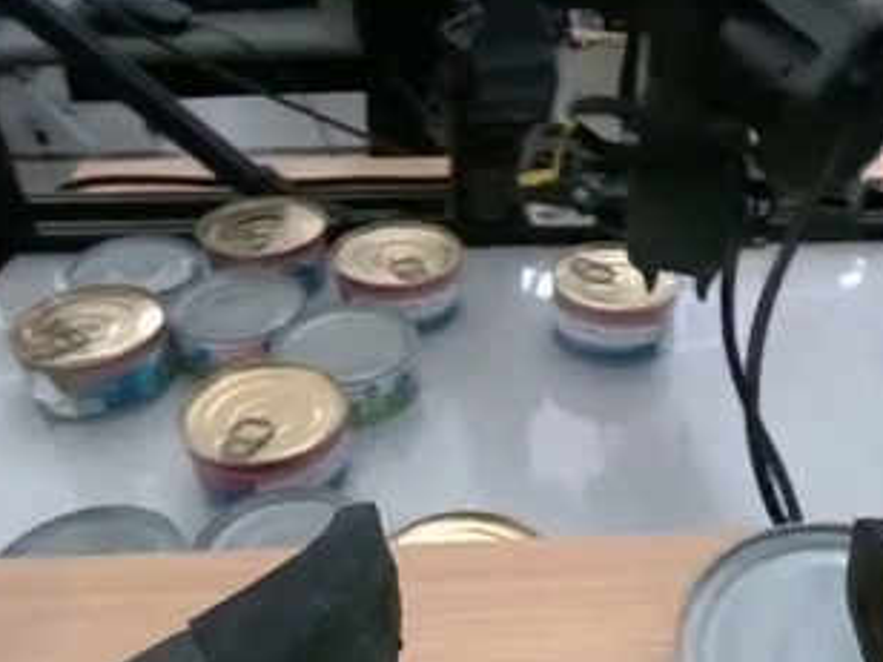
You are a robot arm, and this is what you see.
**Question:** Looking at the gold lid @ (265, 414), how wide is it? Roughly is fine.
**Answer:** 9 cm

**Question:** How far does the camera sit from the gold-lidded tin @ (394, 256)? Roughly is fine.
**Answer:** 63 cm

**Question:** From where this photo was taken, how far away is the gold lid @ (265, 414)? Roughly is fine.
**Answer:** 49 cm

